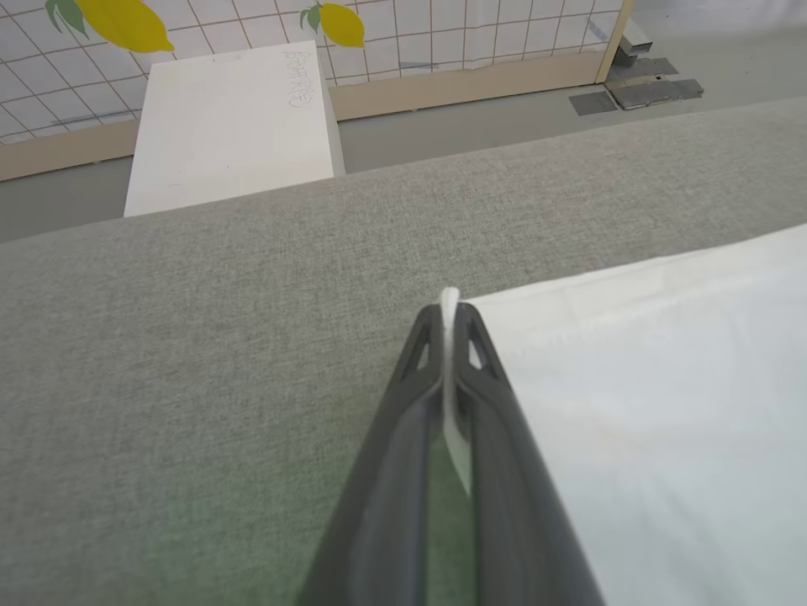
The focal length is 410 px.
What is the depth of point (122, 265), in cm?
13.4
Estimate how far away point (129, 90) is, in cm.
54.8
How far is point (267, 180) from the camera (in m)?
0.439
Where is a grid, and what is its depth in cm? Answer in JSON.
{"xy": [10, 81], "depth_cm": 49.5}
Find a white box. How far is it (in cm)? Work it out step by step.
Position in the image: (238, 124)
Opposite edges: (137, 141), (332, 108)
Size in the image = sqrt((332 - 137)^2 + (141 - 108)^2) = 198 px
Real size ≈ 23.0 cm
Depth = focal length * real size / size in the image = 410 * 23.0 / 198 = 47.6 cm
